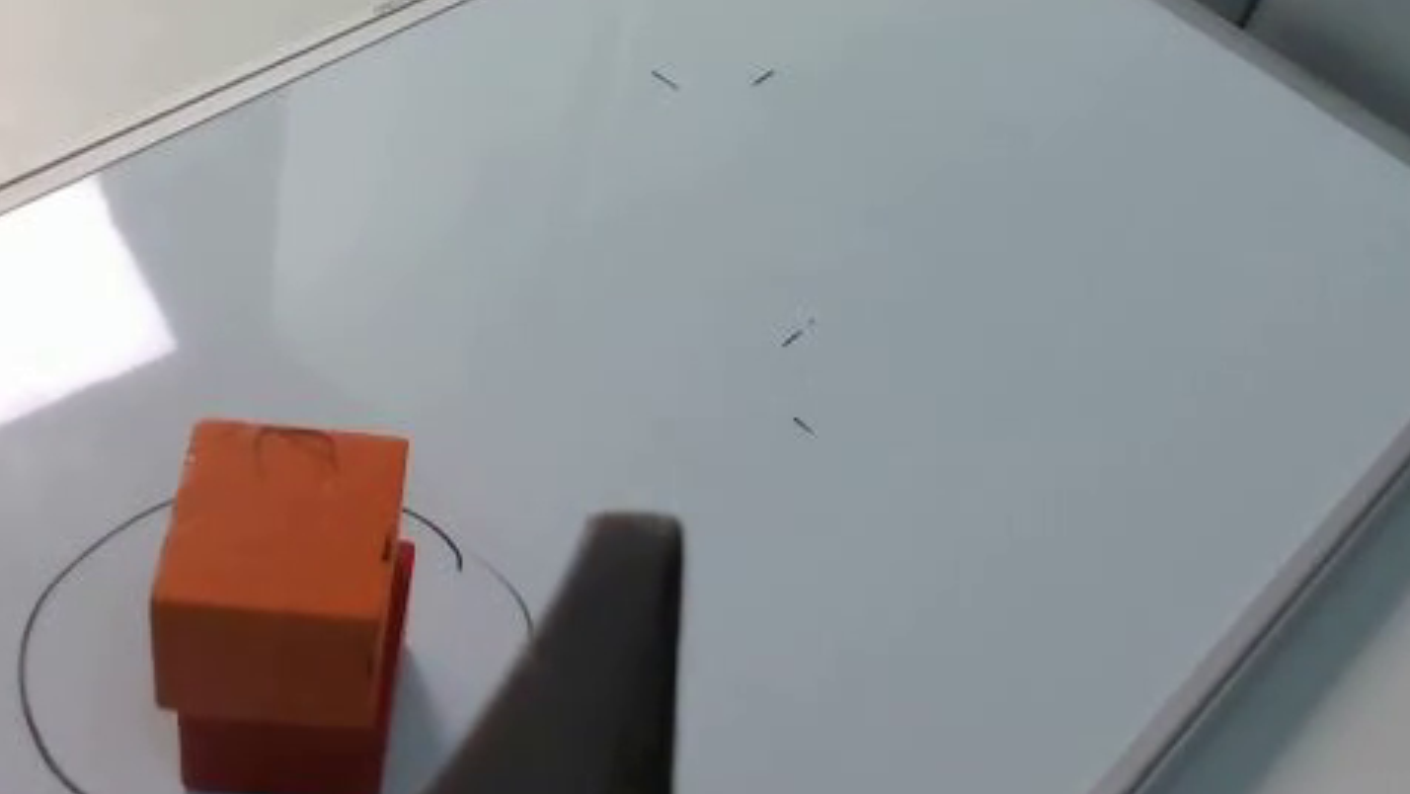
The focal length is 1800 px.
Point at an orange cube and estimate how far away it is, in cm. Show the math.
Location: (274, 582)
Opposite edges: (259, 720), (289, 428)
Apparent size = √((289 - 259)² + (720 - 428)²) = 294 px
Physical size ≈ 6.8 cm
Distance from the camera = focal length × physical size / apparent size = 1800 × 6.8 / 294 = 41.6 cm
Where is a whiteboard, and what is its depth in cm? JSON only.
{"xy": [807, 211], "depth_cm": 66.9}
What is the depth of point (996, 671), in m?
0.541
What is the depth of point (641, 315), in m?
0.616
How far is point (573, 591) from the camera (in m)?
0.101
